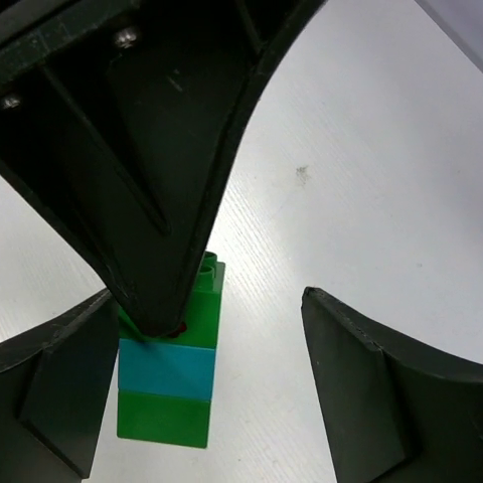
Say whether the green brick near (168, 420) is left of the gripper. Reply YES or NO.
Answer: YES
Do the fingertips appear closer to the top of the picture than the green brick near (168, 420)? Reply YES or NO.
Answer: YES
